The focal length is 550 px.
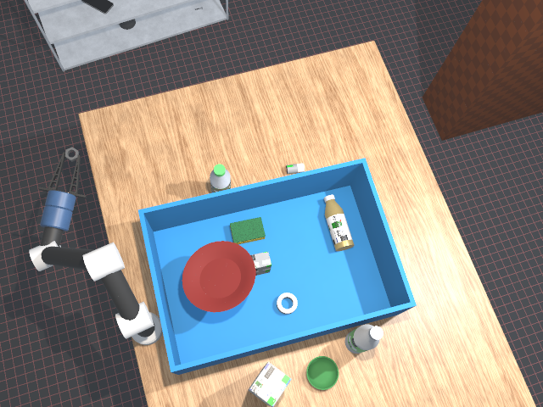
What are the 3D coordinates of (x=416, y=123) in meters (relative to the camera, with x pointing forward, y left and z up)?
(2.766, -0.724, 0.401)

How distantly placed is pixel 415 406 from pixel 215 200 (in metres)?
0.738

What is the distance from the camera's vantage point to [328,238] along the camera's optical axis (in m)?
1.551

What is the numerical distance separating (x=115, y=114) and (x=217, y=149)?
322mm

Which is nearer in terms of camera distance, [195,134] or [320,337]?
[320,337]

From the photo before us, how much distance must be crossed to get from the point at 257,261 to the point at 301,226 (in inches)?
7.90

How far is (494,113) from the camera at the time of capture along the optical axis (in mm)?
2599

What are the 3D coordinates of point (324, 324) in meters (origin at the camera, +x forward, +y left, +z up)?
(1.472, -0.141, -0.322)

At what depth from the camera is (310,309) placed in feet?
4.867

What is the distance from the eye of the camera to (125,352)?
232.9 centimetres

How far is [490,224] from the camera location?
8.570 ft

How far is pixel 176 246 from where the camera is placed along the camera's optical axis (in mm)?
1519

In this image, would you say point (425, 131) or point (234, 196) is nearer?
point (234, 196)

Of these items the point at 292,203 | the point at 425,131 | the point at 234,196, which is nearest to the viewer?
the point at 234,196

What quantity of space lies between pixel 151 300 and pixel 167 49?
1723mm

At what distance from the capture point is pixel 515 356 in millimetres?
2416

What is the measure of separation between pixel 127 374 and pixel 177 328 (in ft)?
3.284

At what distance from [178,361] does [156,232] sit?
1.180 ft

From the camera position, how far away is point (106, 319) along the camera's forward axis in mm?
2369

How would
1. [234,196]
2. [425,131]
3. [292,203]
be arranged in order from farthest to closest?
[425,131] > [292,203] > [234,196]

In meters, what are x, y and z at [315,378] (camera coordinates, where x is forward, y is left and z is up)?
(1.425, -0.113, -0.452)

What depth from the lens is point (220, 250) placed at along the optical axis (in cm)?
141.0

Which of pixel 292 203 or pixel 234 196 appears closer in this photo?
pixel 234 196
